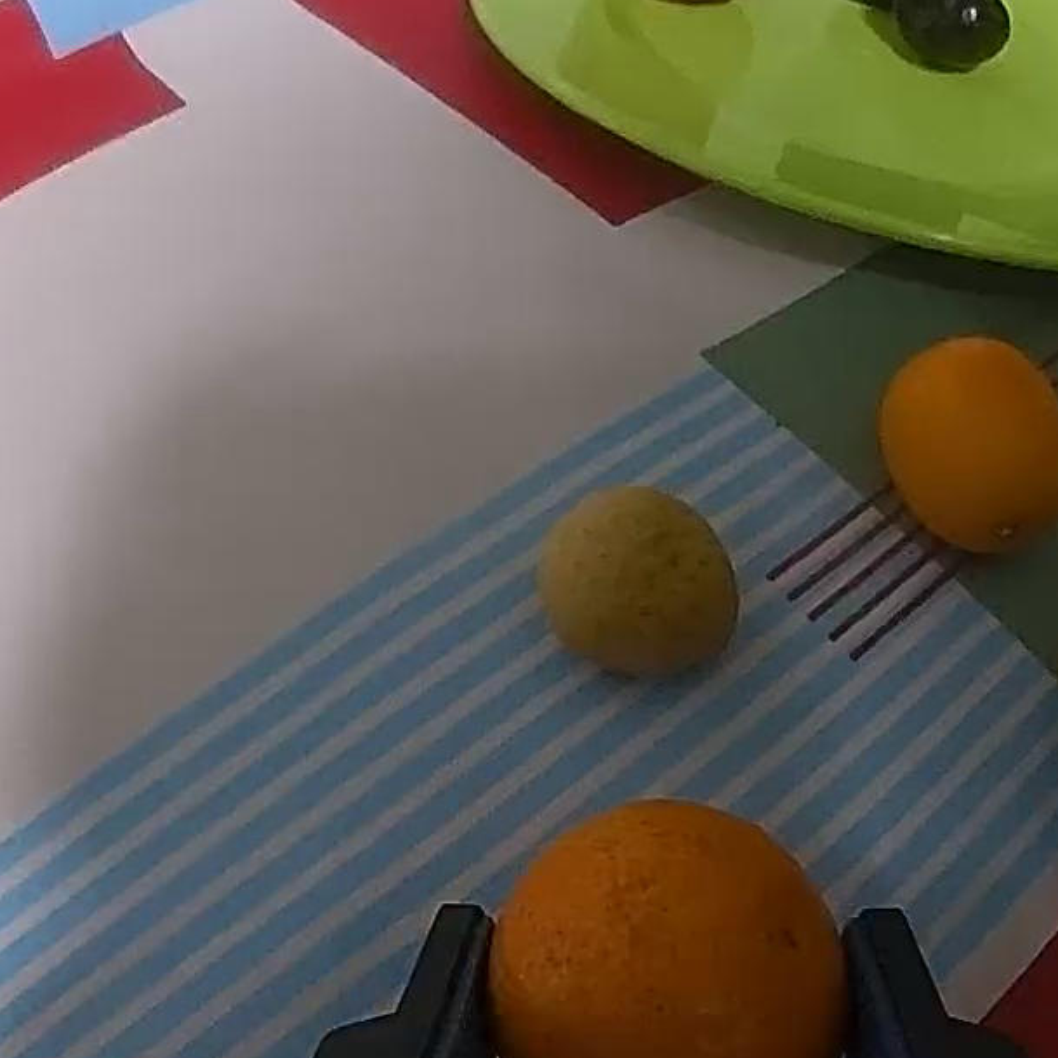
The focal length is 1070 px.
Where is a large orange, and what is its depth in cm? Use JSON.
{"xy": [666, 972], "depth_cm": 9.5}
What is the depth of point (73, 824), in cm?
13.3
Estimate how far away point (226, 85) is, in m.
0.217
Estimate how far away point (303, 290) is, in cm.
18.5
